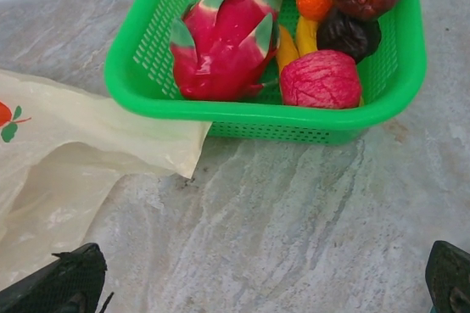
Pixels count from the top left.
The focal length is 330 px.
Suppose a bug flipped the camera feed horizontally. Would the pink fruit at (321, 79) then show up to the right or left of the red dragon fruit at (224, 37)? left
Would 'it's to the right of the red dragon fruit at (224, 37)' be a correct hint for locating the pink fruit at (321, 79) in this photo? yes
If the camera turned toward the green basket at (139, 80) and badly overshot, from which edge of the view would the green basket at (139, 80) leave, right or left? right
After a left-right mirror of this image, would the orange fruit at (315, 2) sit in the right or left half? left
